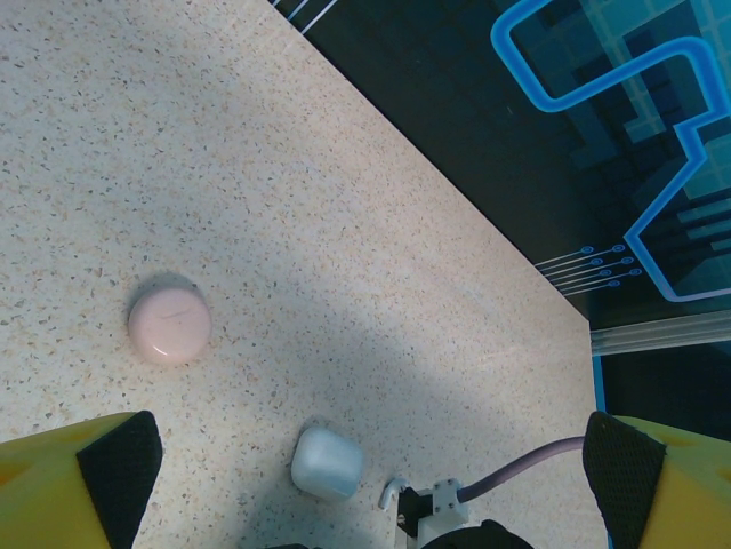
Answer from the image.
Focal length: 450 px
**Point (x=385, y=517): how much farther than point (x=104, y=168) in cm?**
Looks like 9.2 cm.

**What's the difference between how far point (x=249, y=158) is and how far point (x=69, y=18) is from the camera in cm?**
Something like 7.7 cm.

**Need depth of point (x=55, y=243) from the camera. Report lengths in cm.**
Somewhere near 25.1 cm.

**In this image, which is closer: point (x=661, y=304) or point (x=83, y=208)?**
Point (x=83, y=208) sits closer.

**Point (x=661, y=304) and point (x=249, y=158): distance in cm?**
About 74.5 cm apart.

